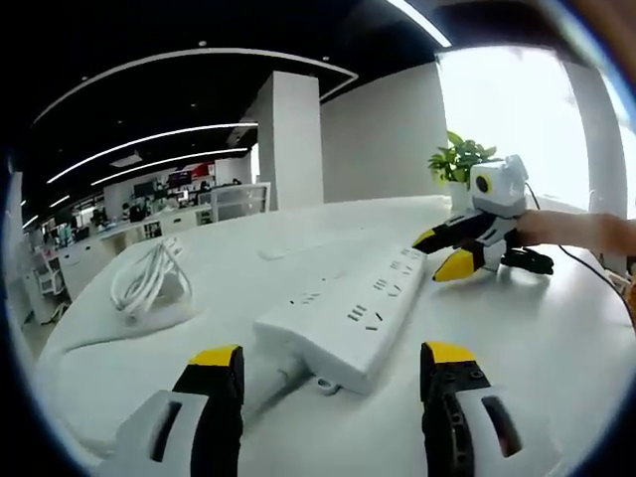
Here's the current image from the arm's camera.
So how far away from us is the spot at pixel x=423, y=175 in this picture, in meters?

2.223

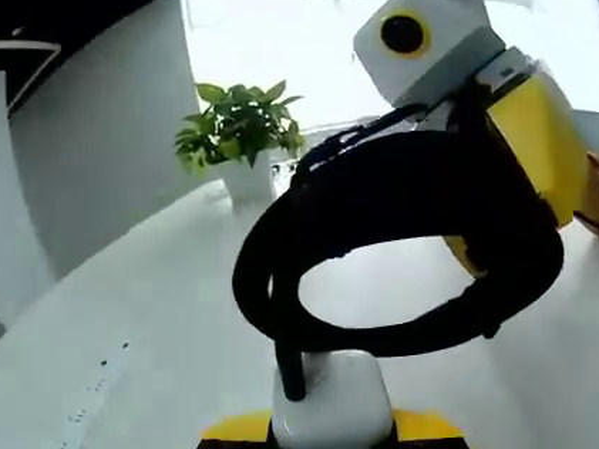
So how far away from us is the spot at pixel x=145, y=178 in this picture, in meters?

2.219

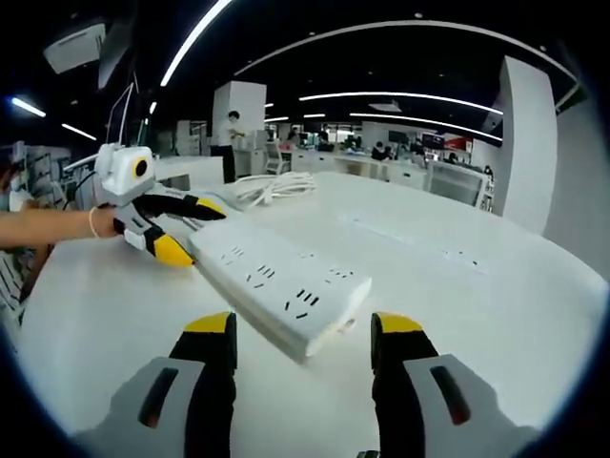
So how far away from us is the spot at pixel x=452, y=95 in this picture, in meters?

2.650

